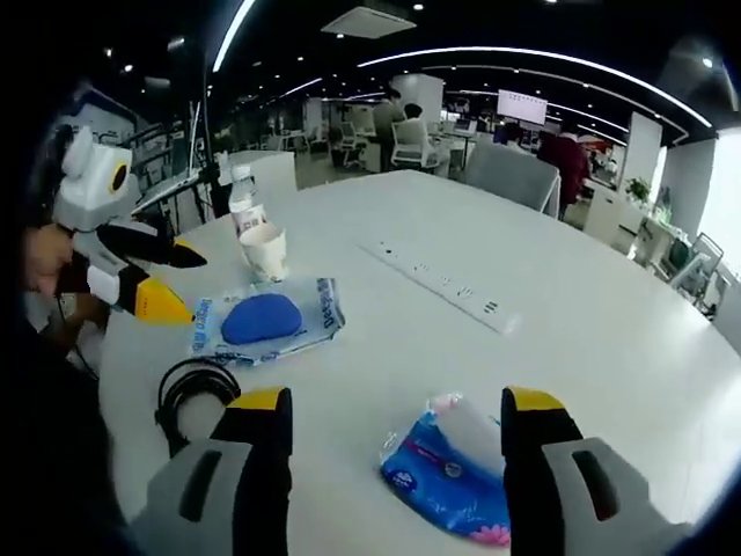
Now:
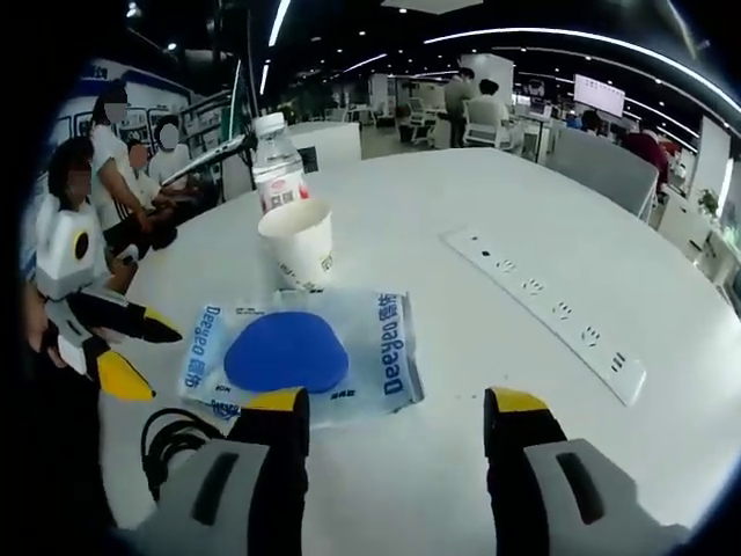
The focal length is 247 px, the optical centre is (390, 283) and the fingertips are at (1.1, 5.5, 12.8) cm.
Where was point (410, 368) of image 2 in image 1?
[337, 310]
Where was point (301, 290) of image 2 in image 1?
[268, 281]
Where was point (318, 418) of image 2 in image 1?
[286, 347]
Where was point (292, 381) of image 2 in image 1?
[268, 332]
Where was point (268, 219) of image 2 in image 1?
[245, 235]
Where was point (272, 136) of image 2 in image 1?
[243, 180]
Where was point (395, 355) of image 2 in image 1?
[328, 305]
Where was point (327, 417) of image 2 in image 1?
[292, 346]
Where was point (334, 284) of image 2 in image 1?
[288, 276]
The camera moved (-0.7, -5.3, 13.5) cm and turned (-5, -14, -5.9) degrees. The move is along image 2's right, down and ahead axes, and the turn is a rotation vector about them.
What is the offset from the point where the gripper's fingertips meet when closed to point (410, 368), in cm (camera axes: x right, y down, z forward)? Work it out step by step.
Same point in image 1: (337, 310)
Lens distortion: small
Corrected for the turn = (337, 310) rotated by (5, 14, 5.9) degrees = (397, 286)
Parallax in y = 286 - 368 = -82 px
Pixels from centre = 286 - 283 = 3 px
Depth = (focal length × move down - pixels from centre × move ahead) / parallax = (247 × (-5.3) - 3 × 13.5) / (-82) = (-1309.1 - 40.5) / (-82) = -1349.6 / (-82) = 16.5 cm
Right of the camera ≈ 1.4 cm
Down from the camera ≈ 6.0 cm
Offset = (right, down, depth) - fingertips = (1.4, 6.0, 16.5) - (1.1, 5.5, 12.8) = (0.3, 0.5, 3.7) cm
Is that point where the fingertips would close? no
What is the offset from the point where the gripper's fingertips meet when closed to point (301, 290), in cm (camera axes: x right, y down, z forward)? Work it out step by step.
Same point in image 1: (268, 281)
Lens distortion: small
Corrected for the turn = (268, 281) rotated by (5, 14, 5.9) degrees = (337, 252)
Parallax in y = 252 - 290 = -38 px
Pixels from centre = 252 - 283 = -31 px
Depth = (focal length × move down - pixels from centre × move ahead) / parallax = (247 × (-5.3) - (-31) × 13.5) / (-38) = (-1309.1 - (-418.5)) / (-38) = -890.6 / (-38) = 23.4 cm
Right of the camera ≈ -8.9 cm
Down from the camera ≈ 0.7 cm
Offset = (right, down, depth) - fingertips = (-8.9, 0.7, 23.4) - (1.1, 5.5, 12.8) = (-10.0, -4.8, 10.6) cm
Is that point where the fingertips would close? no
